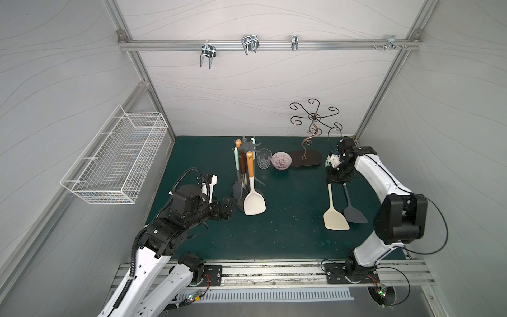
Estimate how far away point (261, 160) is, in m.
1.108
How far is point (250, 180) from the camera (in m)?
0.726
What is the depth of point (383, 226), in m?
0.492
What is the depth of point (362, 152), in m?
0.629
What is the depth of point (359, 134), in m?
1.225
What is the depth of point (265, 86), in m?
0.992
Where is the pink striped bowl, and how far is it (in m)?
(281, 160), 1.101 m
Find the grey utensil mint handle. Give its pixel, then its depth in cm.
(237, 185), 88.5 cm
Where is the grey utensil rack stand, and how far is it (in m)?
(247, 146), 0.648 m
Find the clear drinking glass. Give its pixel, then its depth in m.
(263, 155), 1.085 m
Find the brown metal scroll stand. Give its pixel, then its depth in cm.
(304, 157), 111.1 cm
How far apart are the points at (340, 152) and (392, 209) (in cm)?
32.4
